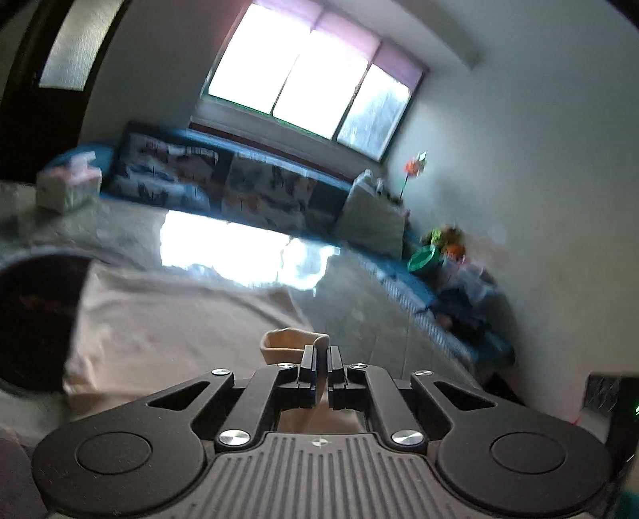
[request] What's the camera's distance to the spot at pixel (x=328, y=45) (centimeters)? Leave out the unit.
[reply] 219.9
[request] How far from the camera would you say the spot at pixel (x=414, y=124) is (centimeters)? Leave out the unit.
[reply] 272.9
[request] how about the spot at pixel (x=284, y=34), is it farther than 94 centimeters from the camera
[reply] Yes.
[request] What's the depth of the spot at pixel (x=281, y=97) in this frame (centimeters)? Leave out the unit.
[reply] 236.9
